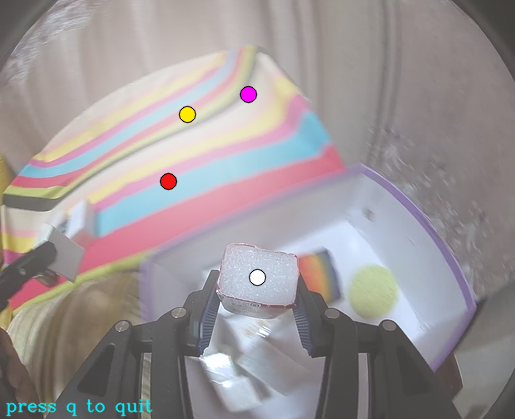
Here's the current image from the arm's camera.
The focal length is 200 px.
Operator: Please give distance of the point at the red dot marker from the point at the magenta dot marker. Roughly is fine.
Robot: ~25 cm
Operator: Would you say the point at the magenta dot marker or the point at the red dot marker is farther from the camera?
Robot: The point at the magenta dot marker is more distant.
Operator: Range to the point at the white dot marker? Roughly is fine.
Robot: I'd say 9 cm.
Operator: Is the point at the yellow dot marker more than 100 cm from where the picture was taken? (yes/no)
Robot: No.
